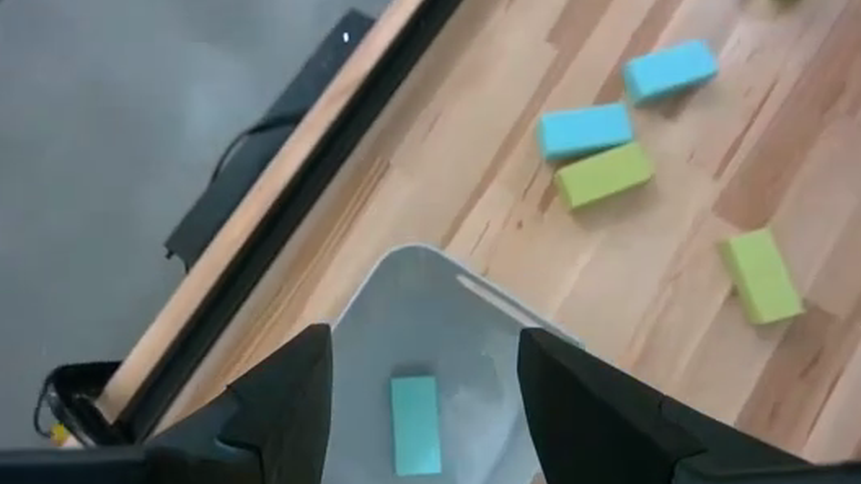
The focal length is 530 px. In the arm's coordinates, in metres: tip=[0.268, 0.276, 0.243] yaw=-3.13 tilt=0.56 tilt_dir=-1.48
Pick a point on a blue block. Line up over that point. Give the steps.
Blue block: pixel (677, 69)
Where the gripper would land: (429, 368)
Offset right in the picture ~ 0.182 m
Offset up in the picture ~ 0.210 m
Picture right, in the arm's axes = (cos(yaw), sin(yaw)) = (cos(-3.13), sin(-3.13)) = (-1.000, -0.012)
Picture up, in the arm's axes = (-sin(yaw), cos(yaw)) = (0.012, -1.000)
Move = offset right * picture right + offset up * picture up = 0.182 * (-1.000, -0.012) + 0.210 * (0.012, -1.000) = (-0.179, -0.212) m
Target = tip + move = (0.268, 0.276) + (-0.179, -0.212) = (0.089, 0.064) m
Distance to move = sqrt((-0.179)**2 + (-0.212)**2) = 0.277 m
Lined up to begin with (within 0.02 m)? 0.277 >= 0.02, so no
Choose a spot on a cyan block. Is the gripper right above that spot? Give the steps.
Cyan block: pixel (413, 390)
Where the gripper would land: (429, 368)
Offset right in the picture ~ -0.011 m
Offset up in the picture ~ -0.014 m
Picture right, in the arm's axes = (cos(yaw), sin(yaw)) = (cos(-3.13), sin(-3.13)) = (-1.000, -0.012)
Picture up, in the arm's axes = (-sin(yaw), cos(yaw)) = (0.012, -1.000)
Move = offset right * picture right + offset up * picture up = -0.011 * (-1.000, -0.012) + (-0.014) * (0.012, -1.000) = (0.011, 0.014) m
Target = tip + move = (0.268, 0.276) + (0.011, 0.014) = (0.279, 0.290) m
Distance to move = sqrt(0.011**2 + 0.014**2) = 0.018 m
Lined up (within 0.02 m)? 0.018 < 0.02, so yes
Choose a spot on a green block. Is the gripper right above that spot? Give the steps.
Green block: pixel (772, 300)
Where the gripper would land: (429, 368)
Offset right in the picture ~ 0.229 m
Offset up in the picture ~ 0.042 m
Picture right, in the arm's axes = (cos(yaw), sin(yaw)) = (cos(-3.13), sin(-3.13)) = (-1.000, -0.012)
Picture up, in the arm's axes = (-sin(yaw), cos(yaw)) = (0.012, -1.000)
Move = offset right * picture right + offset up * picture up = 0.229 * (-1.000, -0.012) + 0.042 * (0.012, -1.000) = (-0.228, -0.045) m
Target = tip + move = (0.268, 0.276) + (-0.228, -0.045) = (0.040, 0.231) m
Distance to move = sqrt((-0.228)**2 + (-0.045)**2) = 0.232 m
Lined up (within 0.02 m)? 0.232 >= 0.02, so no
